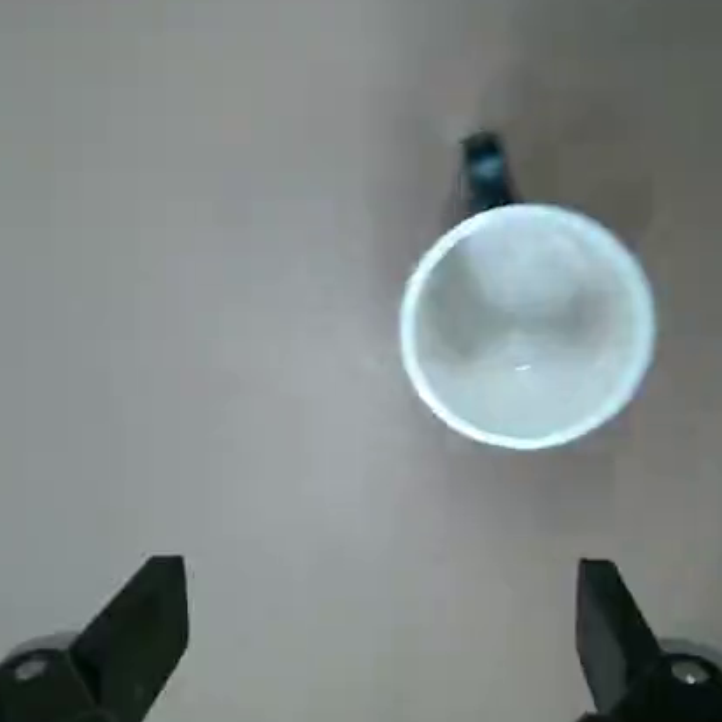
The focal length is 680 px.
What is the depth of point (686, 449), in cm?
35.4
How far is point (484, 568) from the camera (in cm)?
37.6
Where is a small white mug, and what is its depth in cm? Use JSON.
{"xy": [526, 312], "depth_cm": 34.0}
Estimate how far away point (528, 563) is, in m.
0.374
